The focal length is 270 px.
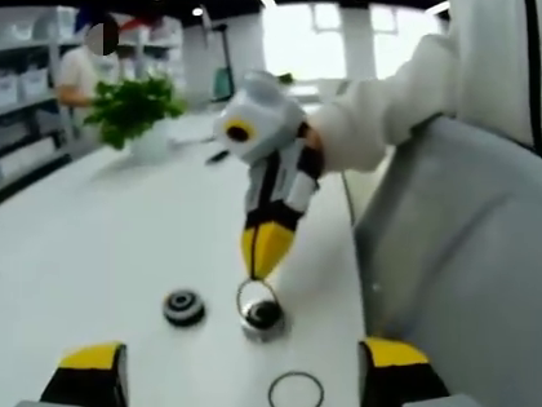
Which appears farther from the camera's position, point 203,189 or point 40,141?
point 40,141

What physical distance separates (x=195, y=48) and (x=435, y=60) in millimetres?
5335

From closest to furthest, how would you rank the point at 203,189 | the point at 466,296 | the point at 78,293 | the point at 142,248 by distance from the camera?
1. the point at 466,296
2. the point at 78,293
3. the point at 142,248
4. the point at 203,189

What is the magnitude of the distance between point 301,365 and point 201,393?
0.289ft

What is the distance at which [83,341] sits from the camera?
0.710ft

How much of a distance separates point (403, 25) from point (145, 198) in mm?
5600

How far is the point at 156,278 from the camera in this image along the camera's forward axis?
1.044 ft

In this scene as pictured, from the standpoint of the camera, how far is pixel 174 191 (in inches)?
22.70

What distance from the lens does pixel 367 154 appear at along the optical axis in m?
0.32

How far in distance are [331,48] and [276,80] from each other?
16.947 ft

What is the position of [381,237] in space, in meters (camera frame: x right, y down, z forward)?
(0.150, 0.043, 0.348)

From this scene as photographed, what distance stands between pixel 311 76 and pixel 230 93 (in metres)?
3.22

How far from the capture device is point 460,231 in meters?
0.20

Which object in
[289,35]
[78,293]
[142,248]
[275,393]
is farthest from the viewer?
[289,35]

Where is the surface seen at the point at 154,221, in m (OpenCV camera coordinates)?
(-0.208, 0.031, 0.458)

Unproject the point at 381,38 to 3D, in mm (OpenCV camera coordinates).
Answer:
(2168, -3099, 4193)

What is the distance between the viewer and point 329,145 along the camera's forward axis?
299mm

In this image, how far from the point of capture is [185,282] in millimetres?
311

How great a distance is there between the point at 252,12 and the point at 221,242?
18.010 feet

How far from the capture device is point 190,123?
148.1cm

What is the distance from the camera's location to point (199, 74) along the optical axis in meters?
4.69

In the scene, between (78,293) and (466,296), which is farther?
(78,293)

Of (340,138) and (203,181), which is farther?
(203,181)
